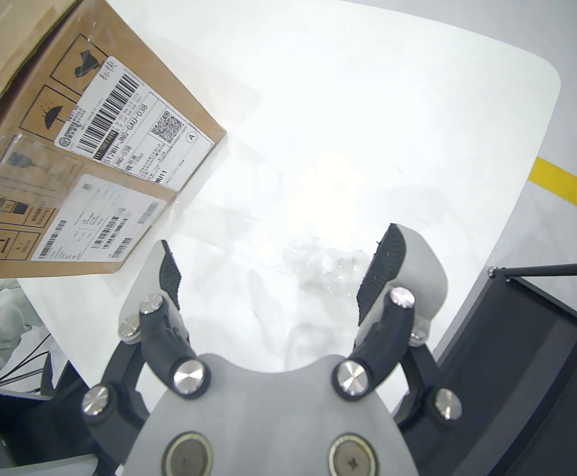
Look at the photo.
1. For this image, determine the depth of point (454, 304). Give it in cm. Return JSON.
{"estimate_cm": 16.9}
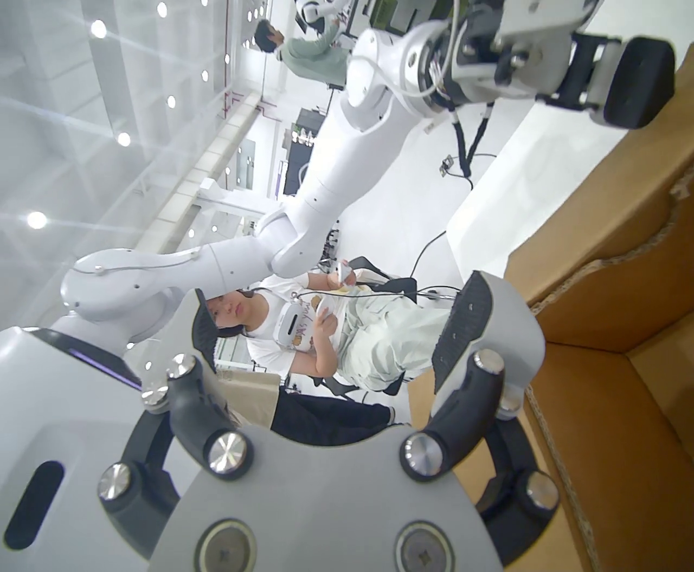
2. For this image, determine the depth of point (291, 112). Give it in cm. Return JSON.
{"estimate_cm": 560.9}
